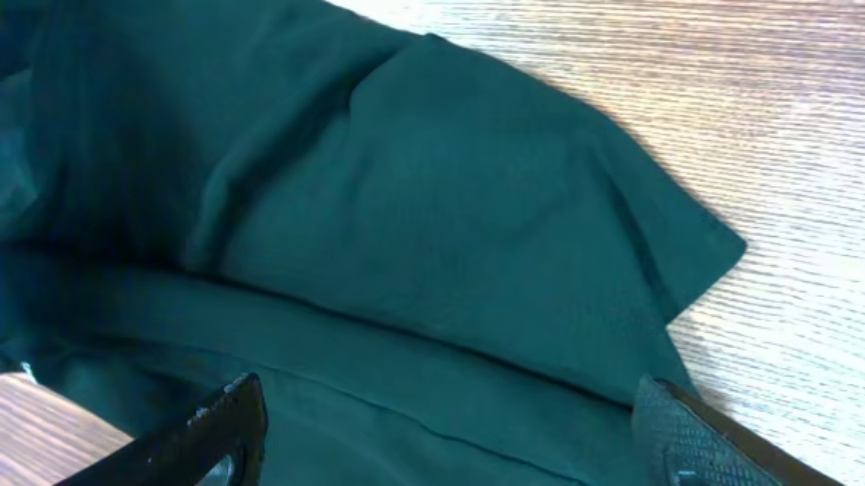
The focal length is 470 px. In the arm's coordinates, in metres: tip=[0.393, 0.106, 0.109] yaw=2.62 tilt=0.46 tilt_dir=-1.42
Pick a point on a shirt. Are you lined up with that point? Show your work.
Shirt: pixel (436, 214)
Where the gripper would land: (541, 287)
Gap right in the picture ≈ -0.049 m
Gap up in the picture ≈ 0.031 m
Picture right, in the arm's axes = (cos(yaw), sin(yaw)) = (cos(2.62), sin(2.62)) = (-0.867, 0.498)
Picture up, in the arm's axes = (-sin(yaw), cos(yaw)) = (-0.498, -0.867)
Move = gap right * picture right + gap up * picture up = -0.049 * (-0.867, 0.498) + 0.031 * (-0.498, -0.867) = (0.027, -0.051) m
Target = tip + move = (0.393, 0.106) + (0.027, -0.051) = (0.420, 0.055) m
Length of the move = sqrt(0.027^2 + (-0.051)^2) = 0.058 m
Lined up (within 0.02 m)? 0.058 >= 0.02, so no
